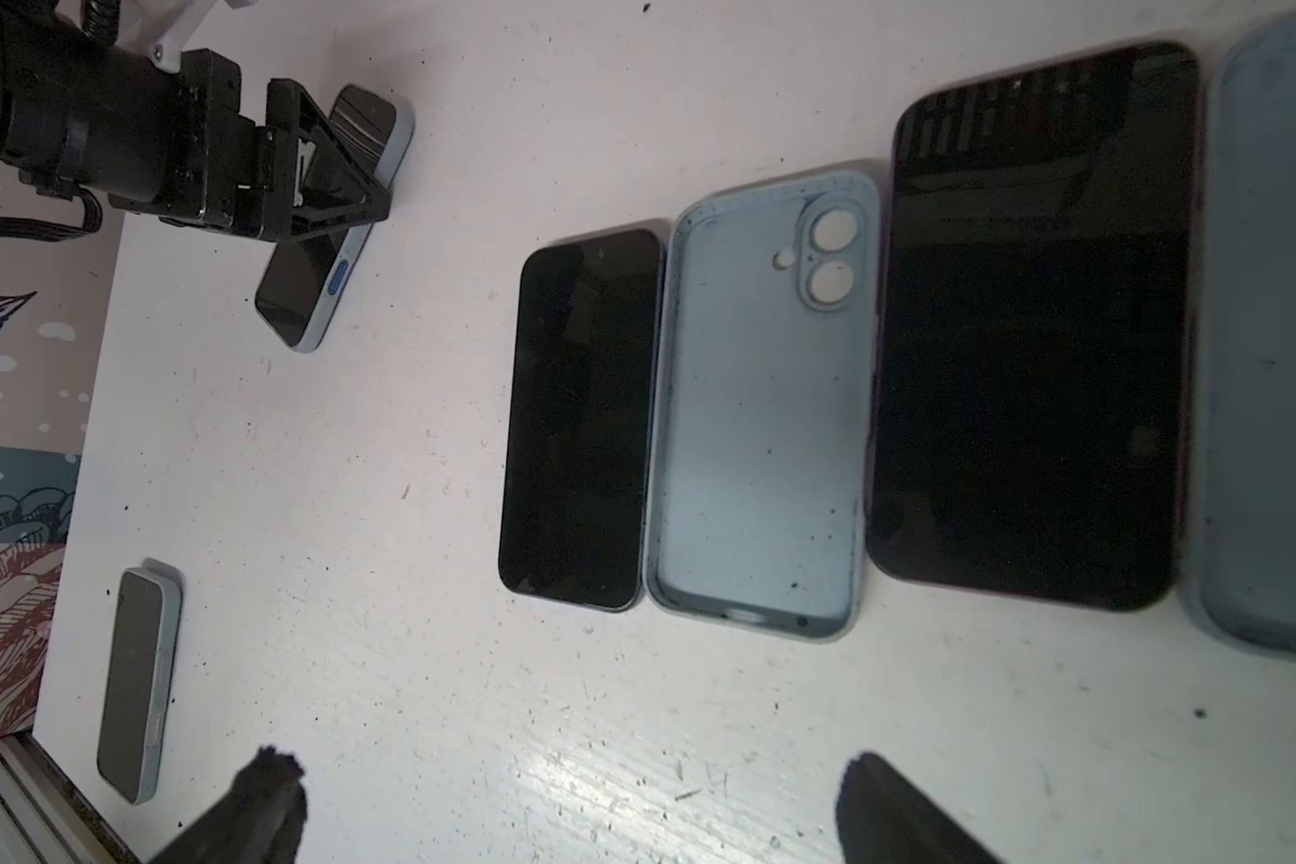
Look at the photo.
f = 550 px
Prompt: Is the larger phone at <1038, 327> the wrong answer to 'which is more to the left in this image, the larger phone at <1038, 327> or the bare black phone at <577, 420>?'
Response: yes

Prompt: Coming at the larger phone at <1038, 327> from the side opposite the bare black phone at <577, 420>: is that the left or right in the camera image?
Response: right

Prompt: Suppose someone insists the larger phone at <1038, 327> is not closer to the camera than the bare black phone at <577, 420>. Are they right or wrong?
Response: wrong

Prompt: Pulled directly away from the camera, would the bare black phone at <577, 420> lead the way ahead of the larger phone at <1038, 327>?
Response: yes

